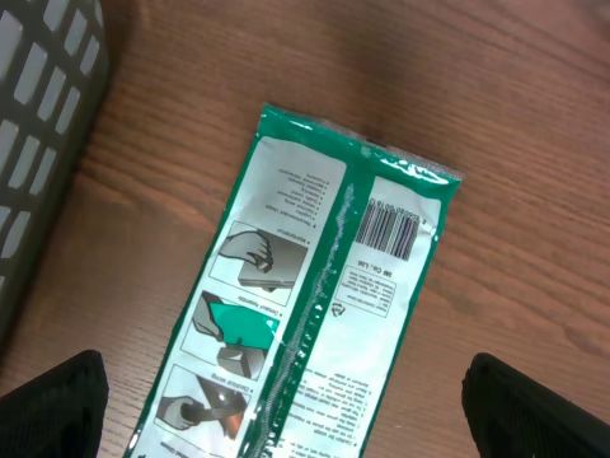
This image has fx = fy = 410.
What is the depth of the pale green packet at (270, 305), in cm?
25.3
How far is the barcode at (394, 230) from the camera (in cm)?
26.8
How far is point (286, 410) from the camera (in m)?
0.246
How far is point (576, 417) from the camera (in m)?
0.063
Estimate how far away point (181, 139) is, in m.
0.280
